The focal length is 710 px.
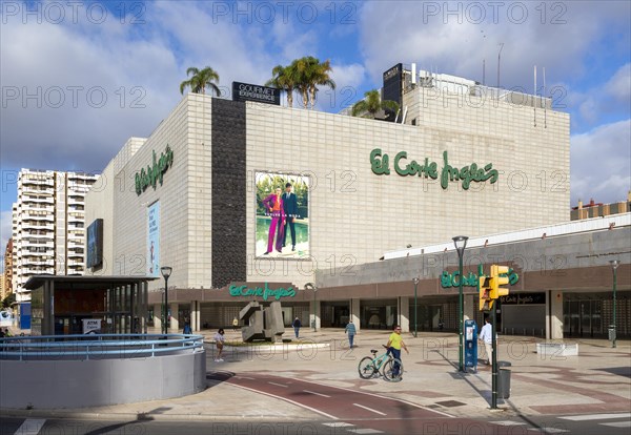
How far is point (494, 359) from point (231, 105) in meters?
62.1

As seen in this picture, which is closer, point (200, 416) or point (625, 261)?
point (200, 416)

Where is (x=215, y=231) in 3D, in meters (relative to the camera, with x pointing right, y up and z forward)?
(-10.76, -1.52, 76.00)

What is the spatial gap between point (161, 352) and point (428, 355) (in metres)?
19.7

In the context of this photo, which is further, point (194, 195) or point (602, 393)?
point (194, 195)

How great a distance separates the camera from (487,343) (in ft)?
97.3

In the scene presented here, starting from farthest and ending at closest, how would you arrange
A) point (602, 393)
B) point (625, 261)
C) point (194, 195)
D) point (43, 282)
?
point (194, 195), point (625, 261), point (43, 282), point (602, 393)

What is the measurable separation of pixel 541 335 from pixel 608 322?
510cm

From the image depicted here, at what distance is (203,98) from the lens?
75812mm

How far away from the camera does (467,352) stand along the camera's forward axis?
2883 centimetres

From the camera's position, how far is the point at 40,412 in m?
19.0

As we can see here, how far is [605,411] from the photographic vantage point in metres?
19.8

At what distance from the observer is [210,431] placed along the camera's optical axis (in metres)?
16.3

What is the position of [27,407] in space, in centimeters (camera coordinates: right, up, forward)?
(-788, -520, 1942)

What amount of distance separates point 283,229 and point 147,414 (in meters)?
60.9

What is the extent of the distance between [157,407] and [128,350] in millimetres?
2019

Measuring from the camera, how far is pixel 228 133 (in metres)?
77.1

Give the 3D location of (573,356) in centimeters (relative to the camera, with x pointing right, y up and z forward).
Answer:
(1330, -718, 3653)

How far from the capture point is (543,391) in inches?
917

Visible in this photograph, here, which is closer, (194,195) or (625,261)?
(625,261)

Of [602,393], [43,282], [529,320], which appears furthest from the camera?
[529,320]

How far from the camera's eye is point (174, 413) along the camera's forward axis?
18.5 m

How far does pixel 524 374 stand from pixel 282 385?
32.1 feet
